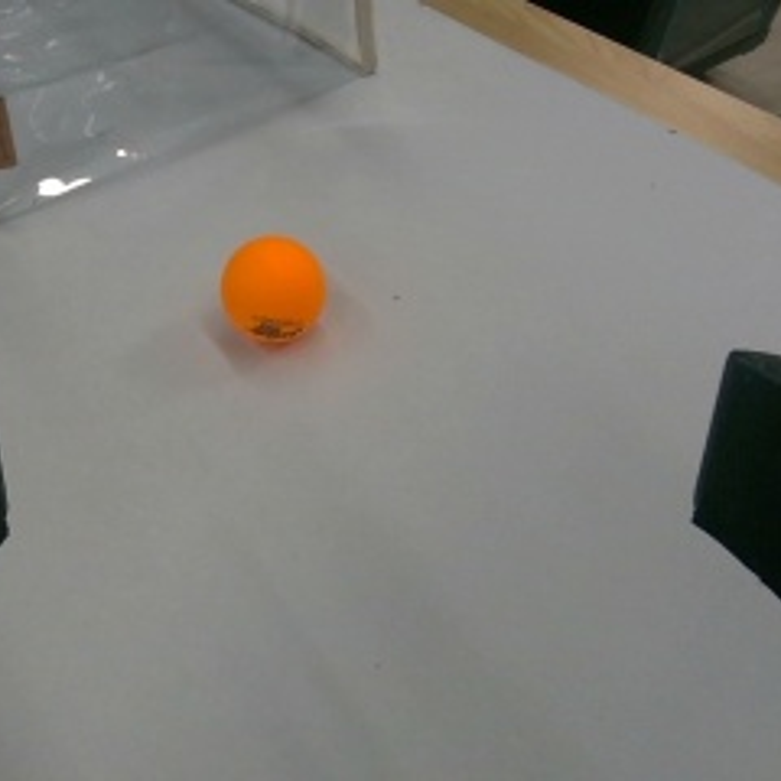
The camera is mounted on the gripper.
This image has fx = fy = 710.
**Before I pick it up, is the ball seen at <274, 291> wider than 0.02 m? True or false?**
true

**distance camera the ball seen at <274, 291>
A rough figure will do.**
approximately 25 cm

